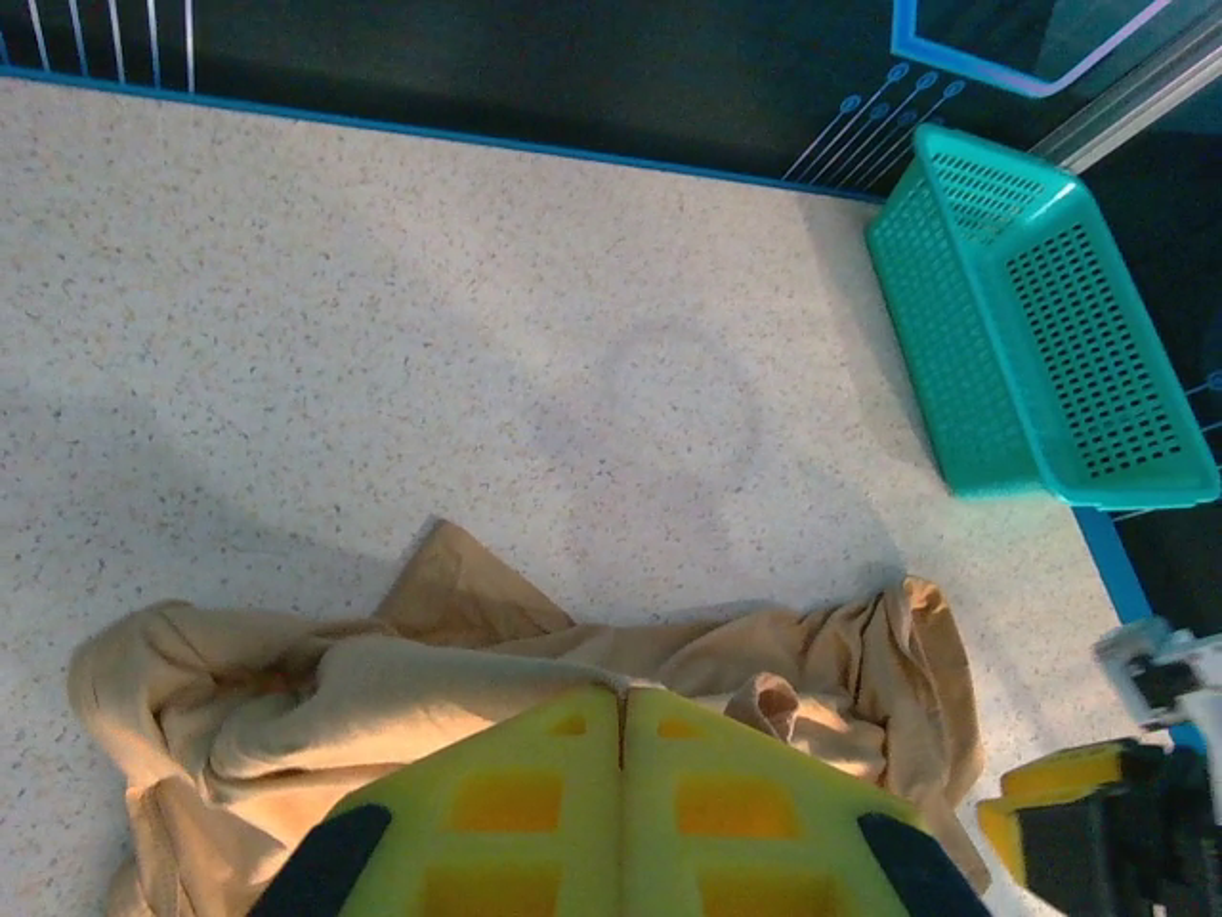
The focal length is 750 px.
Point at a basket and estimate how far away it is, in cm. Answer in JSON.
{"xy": [1045, 383], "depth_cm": 75.7}
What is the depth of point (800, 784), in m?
0.067
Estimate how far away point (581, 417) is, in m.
0.496
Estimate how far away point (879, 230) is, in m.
0.695
